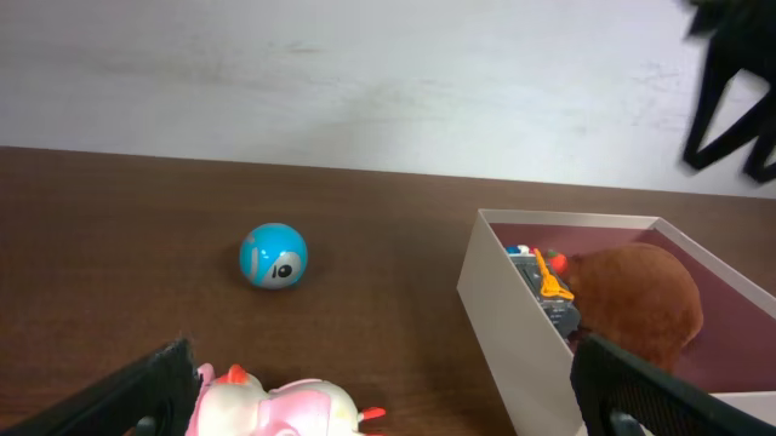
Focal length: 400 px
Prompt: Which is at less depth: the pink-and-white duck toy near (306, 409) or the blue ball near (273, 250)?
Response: Should be the pink-and-white duck toy.

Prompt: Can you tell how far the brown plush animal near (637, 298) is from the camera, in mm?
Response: Close to 317 millimeters.

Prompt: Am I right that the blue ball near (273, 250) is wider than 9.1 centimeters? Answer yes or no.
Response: no

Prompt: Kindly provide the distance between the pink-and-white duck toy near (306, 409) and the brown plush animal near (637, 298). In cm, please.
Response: Around 27.1 centimeters.

